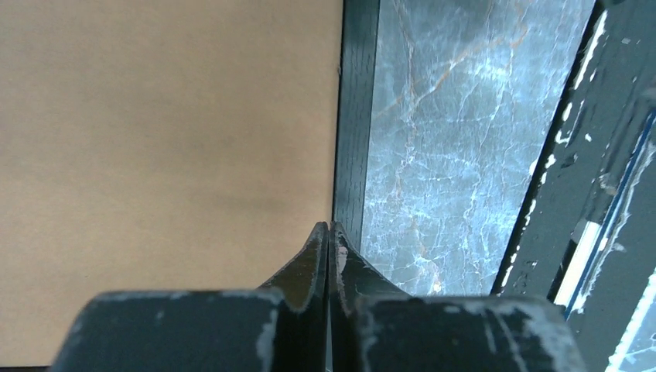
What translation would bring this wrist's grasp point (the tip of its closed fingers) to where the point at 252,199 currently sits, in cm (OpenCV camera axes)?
(-4.7, -1.1, 5.3)

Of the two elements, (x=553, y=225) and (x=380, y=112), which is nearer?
(x=380, y=112)

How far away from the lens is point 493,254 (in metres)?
0.245

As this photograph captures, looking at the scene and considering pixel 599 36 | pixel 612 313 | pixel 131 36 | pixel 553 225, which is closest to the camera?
pixel 131 36

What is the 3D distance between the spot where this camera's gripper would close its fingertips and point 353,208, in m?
0.080

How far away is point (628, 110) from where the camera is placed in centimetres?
22.2

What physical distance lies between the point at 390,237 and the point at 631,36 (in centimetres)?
19.9

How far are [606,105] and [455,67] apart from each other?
10.8cm

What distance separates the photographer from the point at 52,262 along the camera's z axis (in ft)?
0.662

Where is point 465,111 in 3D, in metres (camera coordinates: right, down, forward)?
(0.086, -0.049, 0.216)

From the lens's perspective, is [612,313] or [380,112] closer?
[380,112]

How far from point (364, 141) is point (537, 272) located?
167 mm

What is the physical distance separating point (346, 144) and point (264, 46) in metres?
0.075

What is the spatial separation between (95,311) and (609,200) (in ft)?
0.996

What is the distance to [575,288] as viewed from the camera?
25.6 centimetres

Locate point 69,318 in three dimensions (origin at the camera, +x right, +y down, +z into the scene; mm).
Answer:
(-170, 85, 213)

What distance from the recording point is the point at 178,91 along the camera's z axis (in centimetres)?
18.1

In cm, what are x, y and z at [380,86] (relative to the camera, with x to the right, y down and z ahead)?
(3.0, -6.3, 20.8)

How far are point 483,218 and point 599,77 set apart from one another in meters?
0.117

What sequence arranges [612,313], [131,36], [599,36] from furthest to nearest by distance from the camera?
[612,313] → [599,36] → [131,36]

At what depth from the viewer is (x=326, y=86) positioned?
0.191m

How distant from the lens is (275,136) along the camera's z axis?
0.194 meters

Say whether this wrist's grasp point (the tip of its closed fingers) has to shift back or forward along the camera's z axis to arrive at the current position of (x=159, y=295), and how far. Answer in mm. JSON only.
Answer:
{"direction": "back", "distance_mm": 115}

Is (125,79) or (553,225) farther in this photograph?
(553,225)

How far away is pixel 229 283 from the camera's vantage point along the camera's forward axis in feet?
0.705

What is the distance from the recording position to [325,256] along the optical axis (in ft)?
0.333

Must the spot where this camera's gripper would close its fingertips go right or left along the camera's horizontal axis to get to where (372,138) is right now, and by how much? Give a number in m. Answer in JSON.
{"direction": "right", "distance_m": 0.027}
